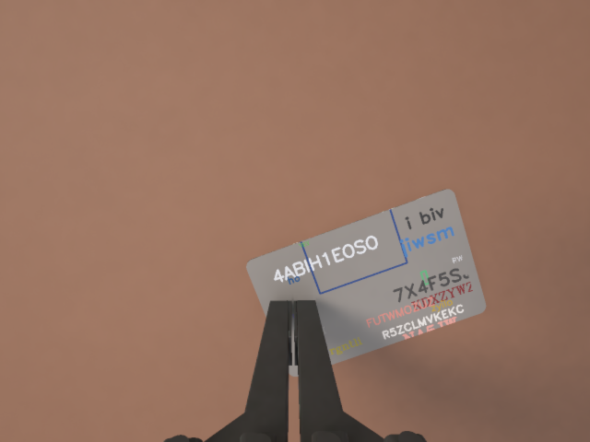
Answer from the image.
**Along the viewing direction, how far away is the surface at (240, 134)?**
0.112 meters.

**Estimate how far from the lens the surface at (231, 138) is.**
0.112 meters.

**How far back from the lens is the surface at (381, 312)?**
0.123 meters.

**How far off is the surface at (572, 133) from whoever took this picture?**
0.114 meters.

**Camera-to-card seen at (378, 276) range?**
0.121 meters.

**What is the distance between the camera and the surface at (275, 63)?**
0.109 meters.

